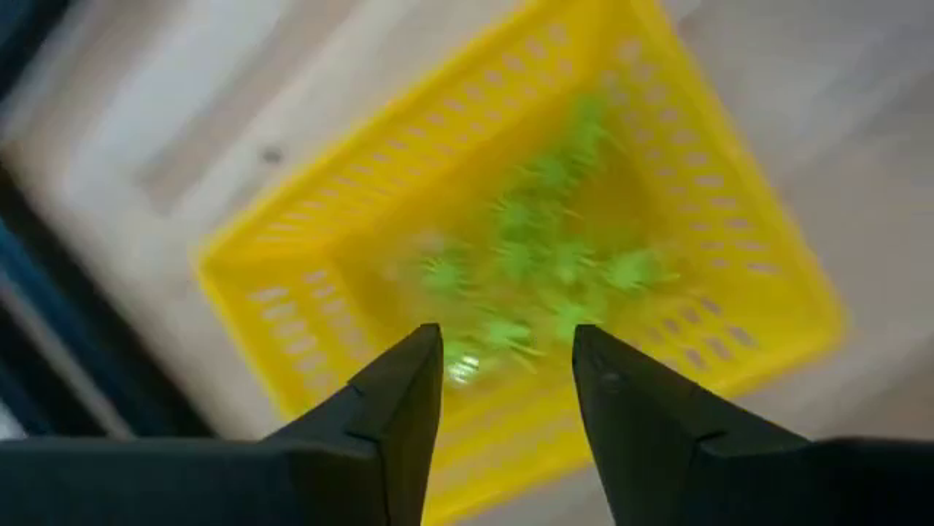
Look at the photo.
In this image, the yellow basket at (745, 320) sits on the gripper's right.
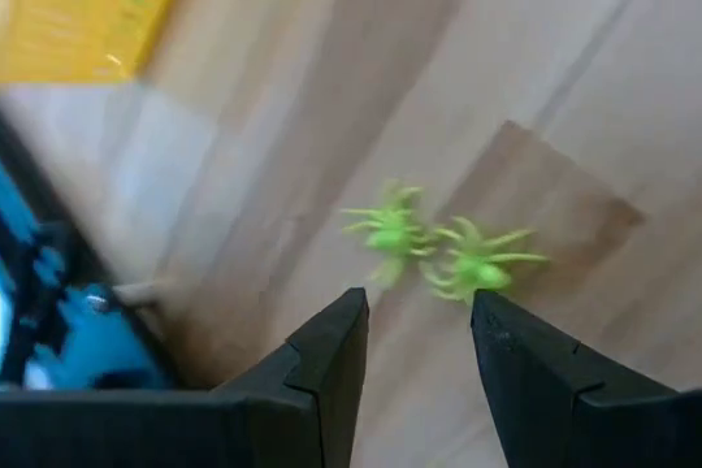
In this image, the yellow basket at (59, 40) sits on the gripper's left.
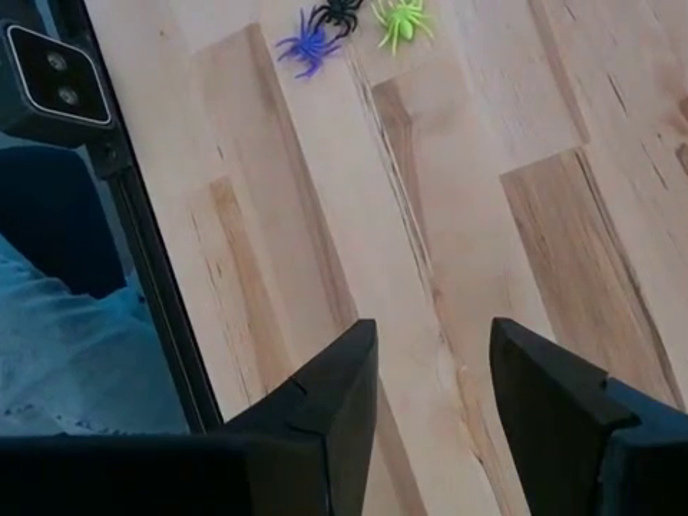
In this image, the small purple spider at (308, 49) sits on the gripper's left.
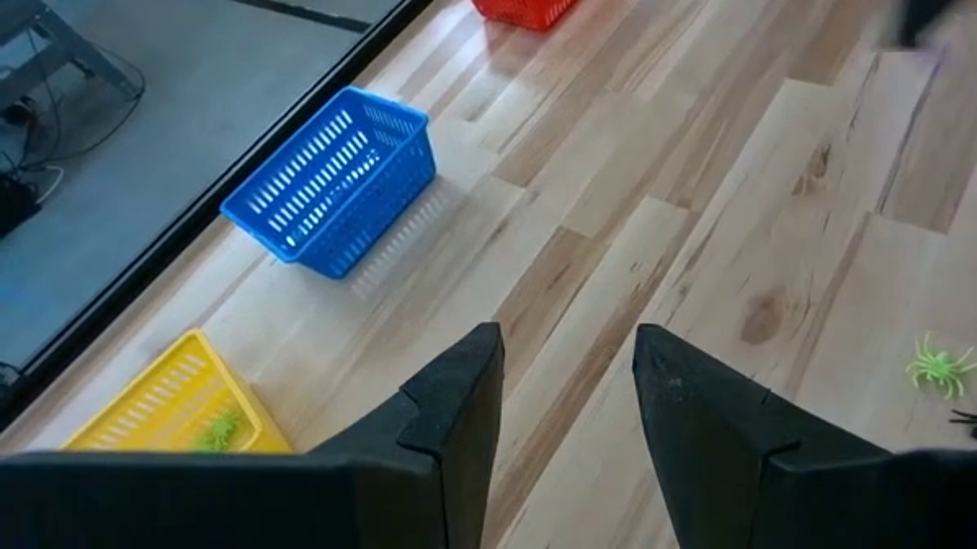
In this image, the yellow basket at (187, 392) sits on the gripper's left.
